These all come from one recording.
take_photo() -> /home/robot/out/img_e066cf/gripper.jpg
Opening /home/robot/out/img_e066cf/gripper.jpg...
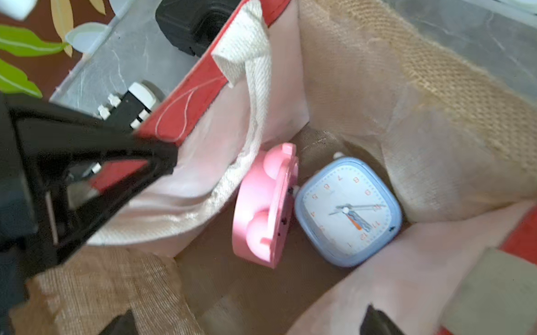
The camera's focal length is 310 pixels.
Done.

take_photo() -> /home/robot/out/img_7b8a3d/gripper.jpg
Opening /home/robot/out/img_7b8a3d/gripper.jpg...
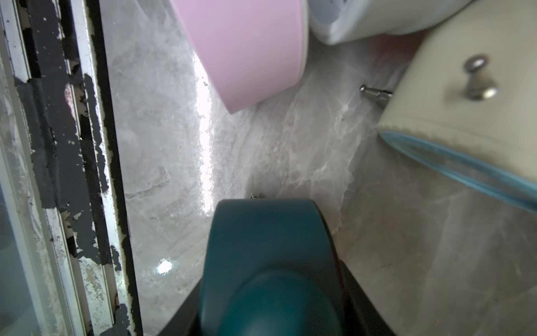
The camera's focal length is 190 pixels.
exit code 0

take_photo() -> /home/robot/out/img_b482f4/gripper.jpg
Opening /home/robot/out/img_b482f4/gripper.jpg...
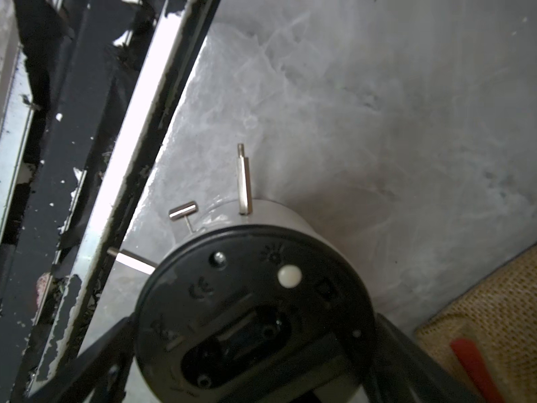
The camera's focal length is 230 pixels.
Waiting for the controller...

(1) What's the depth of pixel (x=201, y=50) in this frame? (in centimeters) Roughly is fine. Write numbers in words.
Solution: ten centimetres
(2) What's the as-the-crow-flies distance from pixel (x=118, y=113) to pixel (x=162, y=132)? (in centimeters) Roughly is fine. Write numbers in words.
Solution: two centimetres
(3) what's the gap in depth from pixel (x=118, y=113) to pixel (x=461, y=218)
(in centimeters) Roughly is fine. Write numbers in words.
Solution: three centimetres
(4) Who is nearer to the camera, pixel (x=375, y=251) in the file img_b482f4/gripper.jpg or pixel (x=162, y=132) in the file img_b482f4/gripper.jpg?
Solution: pixel (x=162, y=132) in the file img_b482f4/gripper.jpg
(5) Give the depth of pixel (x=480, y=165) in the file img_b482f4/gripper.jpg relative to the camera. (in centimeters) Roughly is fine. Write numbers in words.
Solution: twelve centimetres
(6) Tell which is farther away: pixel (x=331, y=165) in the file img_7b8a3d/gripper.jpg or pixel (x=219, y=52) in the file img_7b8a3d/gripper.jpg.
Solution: pixel (x=331, y=165) in the file img_7b8a3d/gripper.jpg
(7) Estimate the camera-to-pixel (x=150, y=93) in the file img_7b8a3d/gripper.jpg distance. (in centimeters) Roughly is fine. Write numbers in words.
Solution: thirteen centimetres
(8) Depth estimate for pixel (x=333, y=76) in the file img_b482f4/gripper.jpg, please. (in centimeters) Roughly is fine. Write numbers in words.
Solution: ten centimetres
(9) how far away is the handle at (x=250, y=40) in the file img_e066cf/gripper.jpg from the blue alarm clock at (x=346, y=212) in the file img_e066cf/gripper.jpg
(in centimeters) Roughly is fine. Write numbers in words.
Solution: twenty-two centimetres
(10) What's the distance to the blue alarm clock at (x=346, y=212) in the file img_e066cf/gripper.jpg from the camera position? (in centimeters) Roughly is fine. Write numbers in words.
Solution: thirty-three centimetres
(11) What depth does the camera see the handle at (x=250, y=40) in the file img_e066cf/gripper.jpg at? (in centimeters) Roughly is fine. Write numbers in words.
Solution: sixteen centimetres
